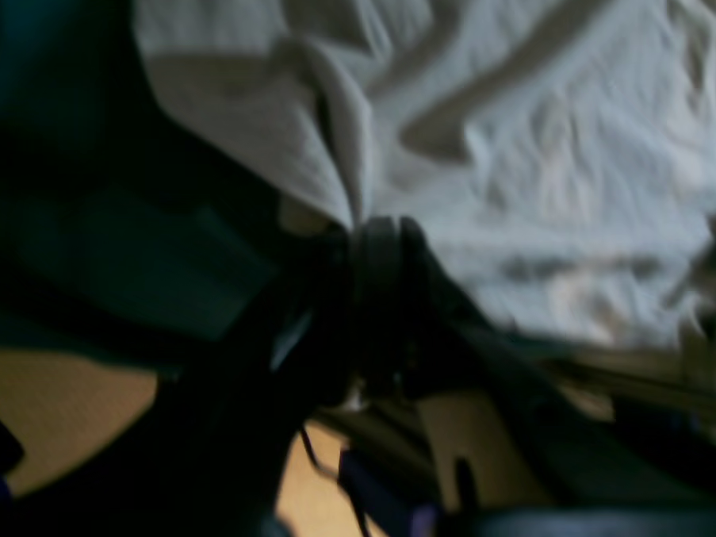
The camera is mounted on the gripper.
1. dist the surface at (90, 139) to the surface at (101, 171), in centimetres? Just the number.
1.1
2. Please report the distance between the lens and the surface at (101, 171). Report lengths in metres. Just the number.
0.149
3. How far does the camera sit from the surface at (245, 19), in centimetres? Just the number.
16.4
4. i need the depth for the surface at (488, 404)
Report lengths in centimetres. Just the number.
6.4
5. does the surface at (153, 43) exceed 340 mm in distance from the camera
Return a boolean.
False
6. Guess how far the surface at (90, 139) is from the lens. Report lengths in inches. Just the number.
5.8
